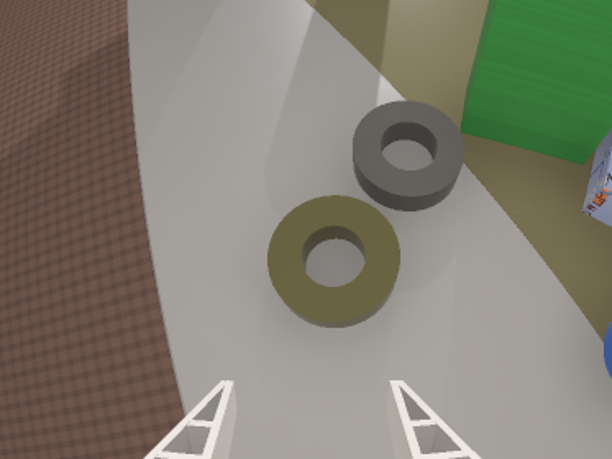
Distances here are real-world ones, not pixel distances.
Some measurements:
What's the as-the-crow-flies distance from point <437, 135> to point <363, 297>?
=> ~10.0 centimeters
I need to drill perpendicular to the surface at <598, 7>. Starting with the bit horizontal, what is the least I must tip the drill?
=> ~0 deg
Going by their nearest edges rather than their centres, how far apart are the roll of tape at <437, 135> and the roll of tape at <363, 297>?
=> ~1.1 centimeters
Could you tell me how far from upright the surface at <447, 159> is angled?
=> ~89 deg
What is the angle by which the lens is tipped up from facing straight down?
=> ~23 deg
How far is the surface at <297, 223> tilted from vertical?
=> ~90 deg
